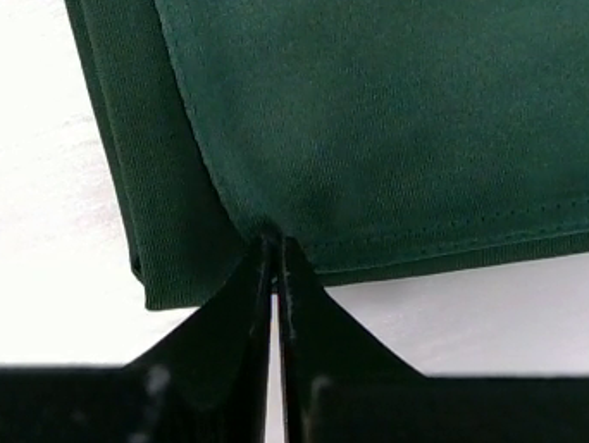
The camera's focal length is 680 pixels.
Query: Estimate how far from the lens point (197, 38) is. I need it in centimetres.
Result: Point (197, 38) sits 13.5 centimetres from the camera.
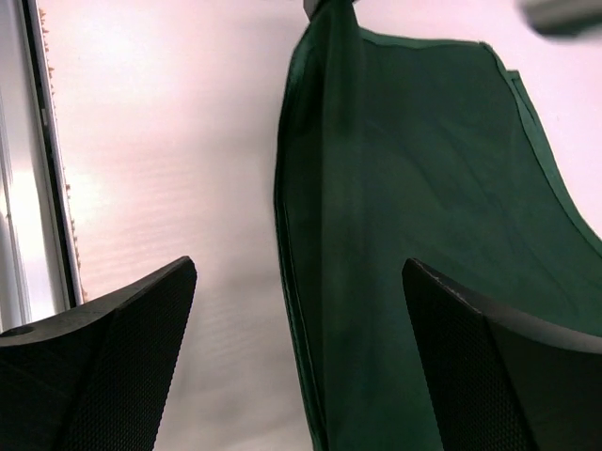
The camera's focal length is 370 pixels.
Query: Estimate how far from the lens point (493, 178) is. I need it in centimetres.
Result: Point (493, 178) sits 25.3 centimetres from the camera.
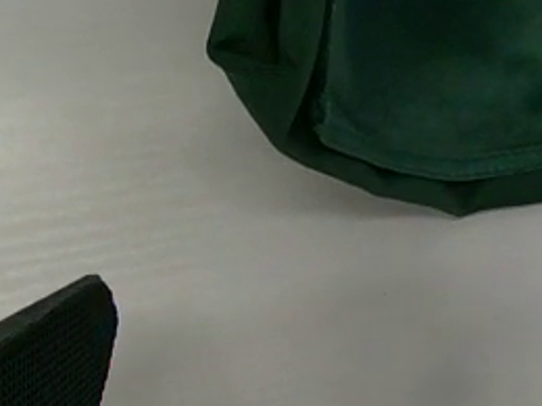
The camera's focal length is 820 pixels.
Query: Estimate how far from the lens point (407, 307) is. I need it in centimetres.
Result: Point (407, 307) sits 22.6 centimetres from the camera.
